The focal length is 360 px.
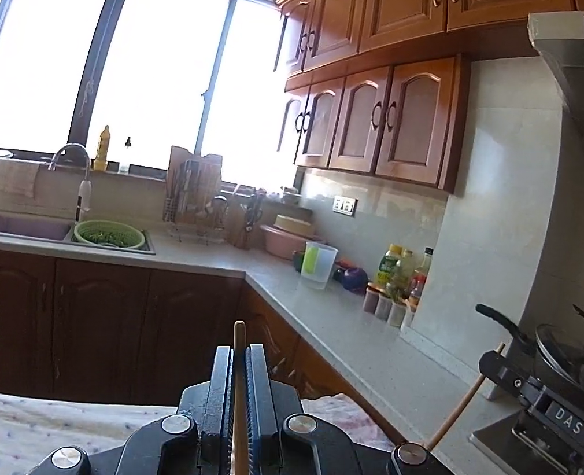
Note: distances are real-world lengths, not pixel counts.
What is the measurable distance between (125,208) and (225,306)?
0.718 m

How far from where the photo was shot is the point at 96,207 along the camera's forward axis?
1501 millimetres

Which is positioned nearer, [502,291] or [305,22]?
[502,291]

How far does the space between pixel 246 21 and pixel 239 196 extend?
1.117 metres

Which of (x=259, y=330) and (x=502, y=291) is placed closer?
(x=502, y=291)

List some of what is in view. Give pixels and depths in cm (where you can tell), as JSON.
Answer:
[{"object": "dark wooden base cabinets", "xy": [51, 319], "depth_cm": 104.6}, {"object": "slim light wooden chopstick", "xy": [240, 441]}]

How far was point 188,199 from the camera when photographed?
5.055 ft

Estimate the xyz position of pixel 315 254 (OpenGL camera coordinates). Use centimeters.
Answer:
(8.7, -6.3, -132.6)

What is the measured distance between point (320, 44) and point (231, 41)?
718 mm

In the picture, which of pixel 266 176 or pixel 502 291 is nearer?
pixel 502 291

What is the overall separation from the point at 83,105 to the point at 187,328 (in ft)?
4.175

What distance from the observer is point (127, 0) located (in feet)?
4.988

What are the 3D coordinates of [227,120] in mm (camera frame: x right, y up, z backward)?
(-350, 670, -1940)

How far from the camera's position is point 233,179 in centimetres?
199.2

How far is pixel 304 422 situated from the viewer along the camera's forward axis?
77 millimetres

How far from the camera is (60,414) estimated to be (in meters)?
0.406

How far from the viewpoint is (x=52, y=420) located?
0.388 m

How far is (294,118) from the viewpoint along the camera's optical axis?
5.853ft
